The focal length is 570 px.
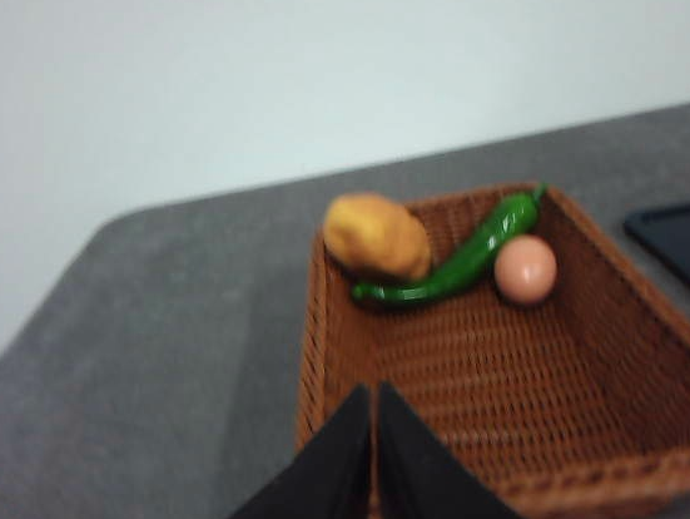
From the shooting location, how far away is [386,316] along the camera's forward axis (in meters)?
0.414

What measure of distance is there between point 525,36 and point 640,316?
48.1 centimetres

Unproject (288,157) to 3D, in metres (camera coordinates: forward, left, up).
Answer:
(0.720, 0.070, 0.128)

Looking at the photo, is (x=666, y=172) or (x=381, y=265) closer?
(x=381, y=265)

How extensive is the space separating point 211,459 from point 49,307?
0.295 meters

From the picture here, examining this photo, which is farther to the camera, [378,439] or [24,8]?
[24,8]

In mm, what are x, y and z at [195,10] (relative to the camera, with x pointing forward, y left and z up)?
(637, 162, 272)

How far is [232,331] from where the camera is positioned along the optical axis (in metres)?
0.455

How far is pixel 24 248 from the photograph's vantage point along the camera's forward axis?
746 mm

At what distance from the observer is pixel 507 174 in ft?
2.080

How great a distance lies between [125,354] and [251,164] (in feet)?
1.089

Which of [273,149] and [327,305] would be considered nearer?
[327,305]

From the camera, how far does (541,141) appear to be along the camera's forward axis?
0.709 metres

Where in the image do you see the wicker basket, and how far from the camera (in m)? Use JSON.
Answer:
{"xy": [590, 390], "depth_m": 0.319}

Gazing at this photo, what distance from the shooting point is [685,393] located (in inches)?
10.09

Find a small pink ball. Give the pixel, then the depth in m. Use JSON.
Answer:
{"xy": [526, 270], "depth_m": 0.377}

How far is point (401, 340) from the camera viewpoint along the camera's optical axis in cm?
39.0

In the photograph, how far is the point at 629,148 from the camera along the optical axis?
0.635 m

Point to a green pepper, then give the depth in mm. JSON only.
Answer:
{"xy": [458, 257], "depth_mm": 417}

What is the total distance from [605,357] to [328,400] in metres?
0.162
